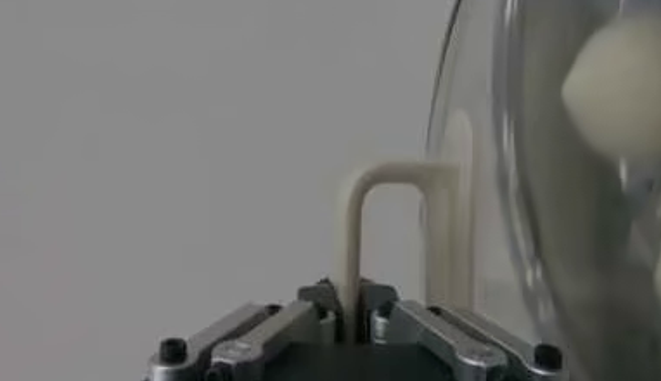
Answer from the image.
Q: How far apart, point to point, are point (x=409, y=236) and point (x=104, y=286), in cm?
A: 28.4 cm
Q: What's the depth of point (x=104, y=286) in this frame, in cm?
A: 52.4 cm
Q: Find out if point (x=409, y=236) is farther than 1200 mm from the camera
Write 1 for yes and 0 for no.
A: 0
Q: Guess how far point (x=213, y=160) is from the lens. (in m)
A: 0.528 m
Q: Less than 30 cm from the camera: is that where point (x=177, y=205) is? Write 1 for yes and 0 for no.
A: 0
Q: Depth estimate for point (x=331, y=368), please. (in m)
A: 0.166 m
